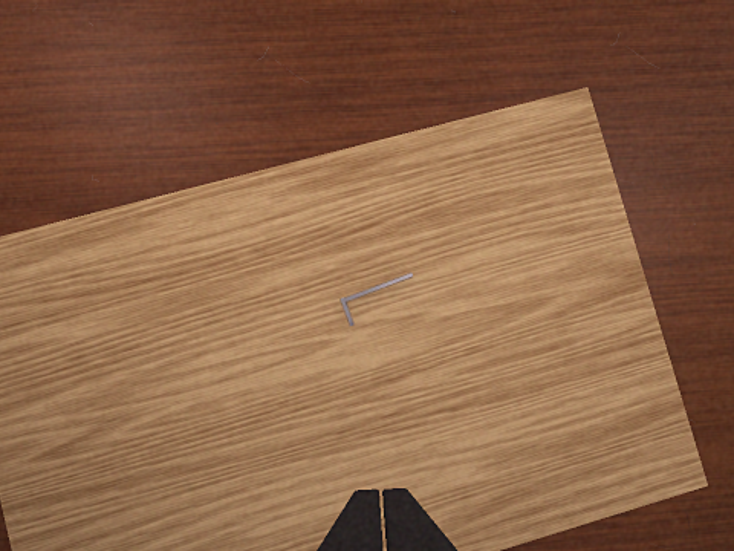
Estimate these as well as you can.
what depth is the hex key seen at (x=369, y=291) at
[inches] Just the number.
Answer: 15.6
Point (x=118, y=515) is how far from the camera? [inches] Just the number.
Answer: 15.1
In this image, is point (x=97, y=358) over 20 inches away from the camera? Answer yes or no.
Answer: no
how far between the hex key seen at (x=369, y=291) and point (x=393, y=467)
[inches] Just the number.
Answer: 5.7
